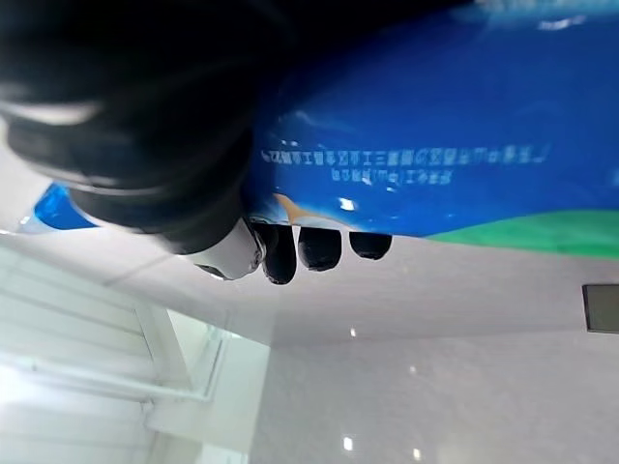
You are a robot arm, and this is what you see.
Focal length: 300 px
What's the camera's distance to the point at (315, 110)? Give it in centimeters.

7.0 cm

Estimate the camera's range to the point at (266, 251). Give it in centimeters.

13.5 cm

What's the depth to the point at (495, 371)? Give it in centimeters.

117.7 cm

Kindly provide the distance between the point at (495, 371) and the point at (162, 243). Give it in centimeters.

144.5 cm

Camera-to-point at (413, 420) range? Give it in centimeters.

127.7 cm

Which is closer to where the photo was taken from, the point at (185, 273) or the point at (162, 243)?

the point at (162, 243)

